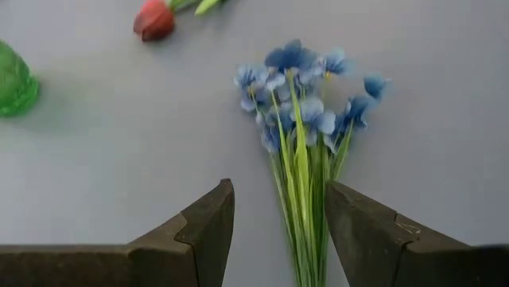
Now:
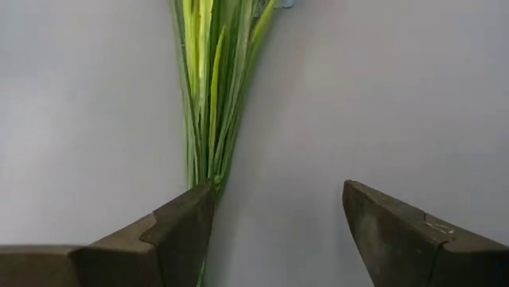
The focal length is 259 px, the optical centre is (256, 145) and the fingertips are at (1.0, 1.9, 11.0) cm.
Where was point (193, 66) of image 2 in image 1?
[296, 211]
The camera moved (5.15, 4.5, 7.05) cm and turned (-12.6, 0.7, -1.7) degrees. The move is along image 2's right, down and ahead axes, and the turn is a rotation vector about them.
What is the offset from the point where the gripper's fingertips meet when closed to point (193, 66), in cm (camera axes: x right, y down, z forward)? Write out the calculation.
Match in image 1: (296, 211)
Lens distortion: small
Without the rotation = (296, 211) rotated by (12.6, -0.7, 1.7) degrees = (290, 154)
Disparity in x = 290 − 193 = 97 px
Pixels from centre = 290 − 256 = 34 px
Depth = (focal length × move right − pixels from centre × move ahead) ÷ disparity = (259 × 5.15 − 34 × 7.05) ÷ 97 = (1333.85 − 239.7) ÷ 97 = 1094.15 ÷ 97 = 11.3 cm
Right of the camera = (x − centre x) × depth ÷ focal length = (193 − 256) × 11.3 ÷ 259 = -2.7 cm
Down from the camera = (y − centre y) × depth ÷ focal length = (66 − 145) × 11.3 ÷ 259 = -3.4 cm
Offset = (right, down, depth) − fingertips = (-2.7, -3.4, 11.3) − (1.0, 1.9, 11.0) = (-3.7, -5.3, 0.3) cm
Would closing now pinch that exact spot? no
